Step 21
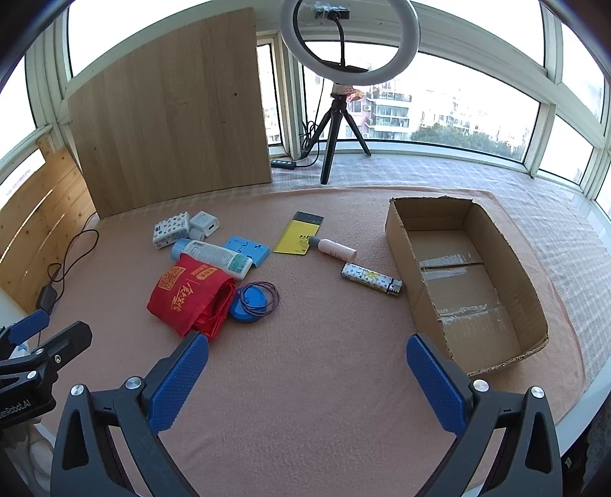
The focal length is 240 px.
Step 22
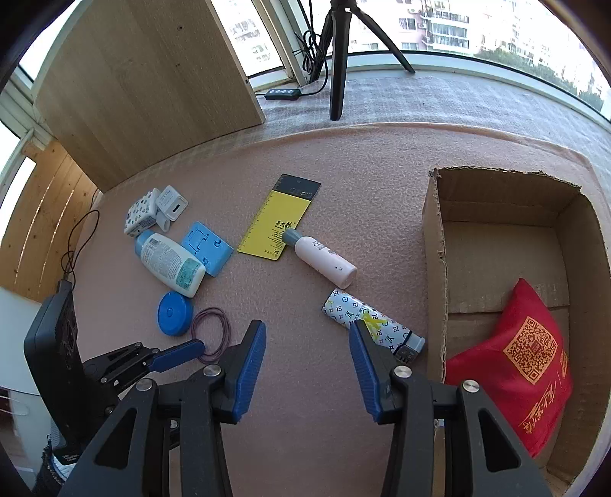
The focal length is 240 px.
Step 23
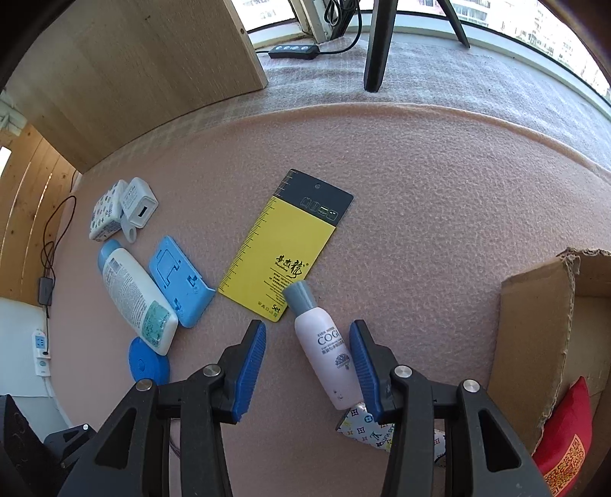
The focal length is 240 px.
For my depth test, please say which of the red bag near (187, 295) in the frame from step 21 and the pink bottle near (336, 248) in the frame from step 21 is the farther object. The pink bottle
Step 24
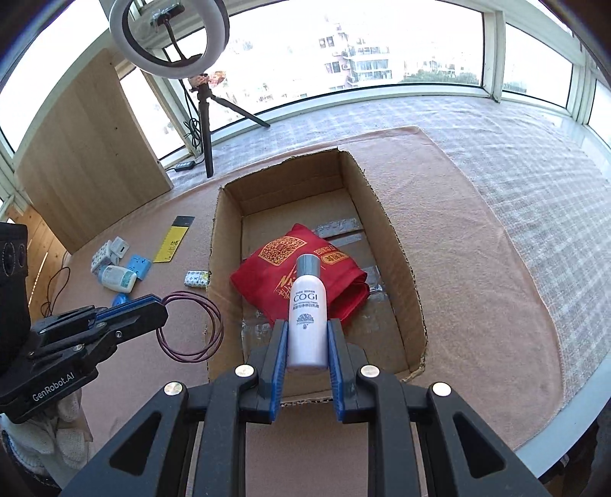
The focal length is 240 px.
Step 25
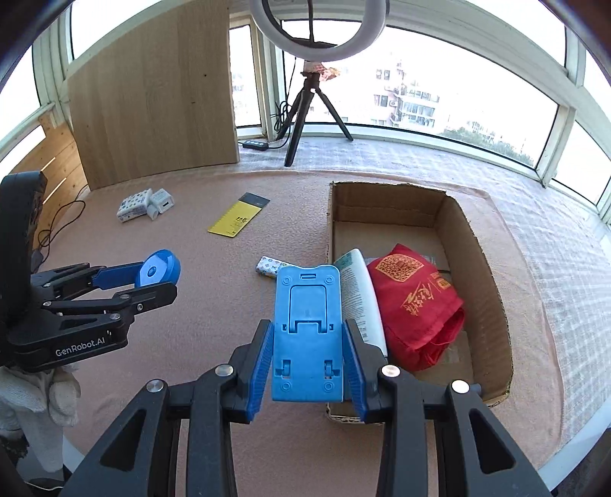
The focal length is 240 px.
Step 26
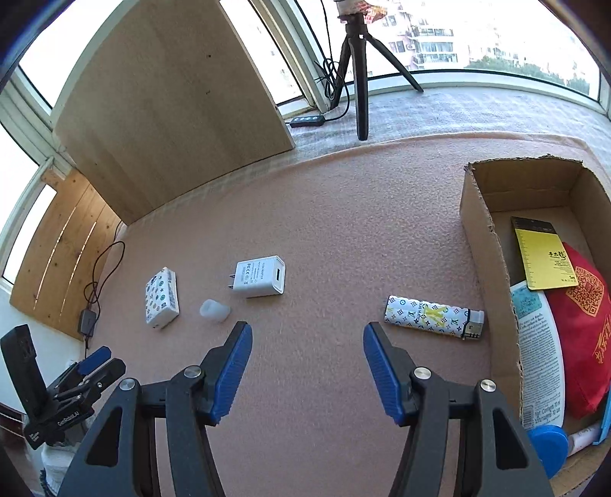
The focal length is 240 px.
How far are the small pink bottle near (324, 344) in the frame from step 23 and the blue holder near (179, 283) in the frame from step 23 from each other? Approximately 4.6 inches
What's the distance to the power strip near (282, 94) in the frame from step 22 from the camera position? Approximately 12.3 inches
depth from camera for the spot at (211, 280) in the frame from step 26 Approximately 11.1 inches
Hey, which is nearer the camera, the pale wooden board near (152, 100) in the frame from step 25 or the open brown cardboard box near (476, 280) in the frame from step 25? The open brown cardboard box
